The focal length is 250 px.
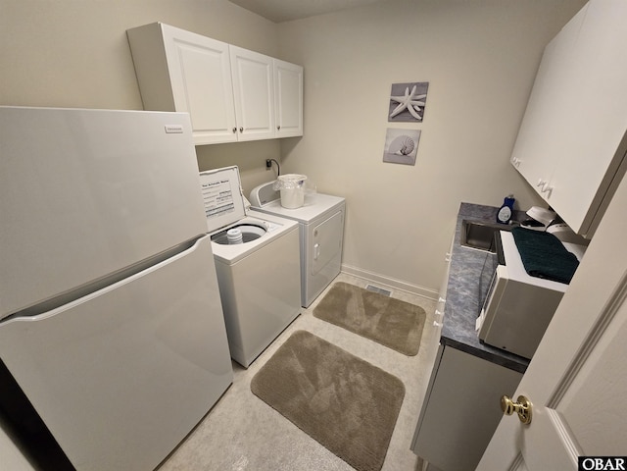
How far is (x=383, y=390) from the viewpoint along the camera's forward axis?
168 centimetres

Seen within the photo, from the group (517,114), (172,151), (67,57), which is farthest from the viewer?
(517,114)

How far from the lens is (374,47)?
2002 millimetres

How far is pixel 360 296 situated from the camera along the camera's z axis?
255 cm

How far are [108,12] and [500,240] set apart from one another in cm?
223

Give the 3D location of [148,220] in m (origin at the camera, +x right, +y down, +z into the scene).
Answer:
(-0.64, -0.06, 0.98)

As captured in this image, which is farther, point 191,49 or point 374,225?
point 374,225

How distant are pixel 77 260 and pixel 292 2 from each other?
2.20 metres

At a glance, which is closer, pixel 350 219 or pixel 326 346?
pixel 326 346

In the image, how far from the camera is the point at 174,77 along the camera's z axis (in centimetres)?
134

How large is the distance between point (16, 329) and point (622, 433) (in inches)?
52.9

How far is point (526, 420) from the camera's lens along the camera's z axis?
58cm

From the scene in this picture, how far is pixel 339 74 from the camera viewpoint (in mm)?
2195

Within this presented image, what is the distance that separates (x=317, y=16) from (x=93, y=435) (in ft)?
9.77

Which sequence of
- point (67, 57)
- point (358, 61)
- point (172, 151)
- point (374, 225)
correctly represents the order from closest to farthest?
point (172, 151), point (67, 57), point (358, 61), point (374, 225)

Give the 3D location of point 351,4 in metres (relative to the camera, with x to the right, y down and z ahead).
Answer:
(0.29, -1.76, 1.91)

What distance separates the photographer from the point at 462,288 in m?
1.21

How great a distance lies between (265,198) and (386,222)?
3.94 ft

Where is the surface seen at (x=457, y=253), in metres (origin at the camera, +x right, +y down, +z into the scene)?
(0.88, 0.11, 1.54)

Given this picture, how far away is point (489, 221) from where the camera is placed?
1979mm

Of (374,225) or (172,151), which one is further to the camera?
(374,225)

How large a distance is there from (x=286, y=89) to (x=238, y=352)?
212 centimetres

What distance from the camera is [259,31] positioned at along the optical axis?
2.14 meters
